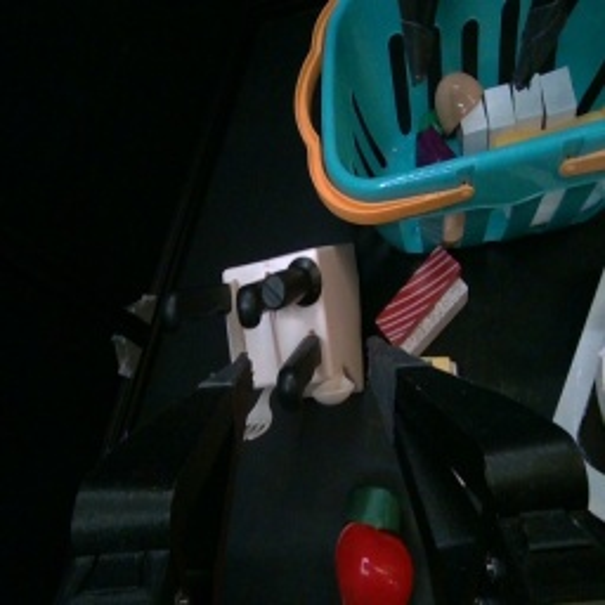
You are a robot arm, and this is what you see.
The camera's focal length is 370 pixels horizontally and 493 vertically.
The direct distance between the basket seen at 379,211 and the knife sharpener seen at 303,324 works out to 8 cm.
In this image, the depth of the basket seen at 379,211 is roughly 24 cm.
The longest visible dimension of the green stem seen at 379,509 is 4 cm.
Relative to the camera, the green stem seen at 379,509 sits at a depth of 27 cm.
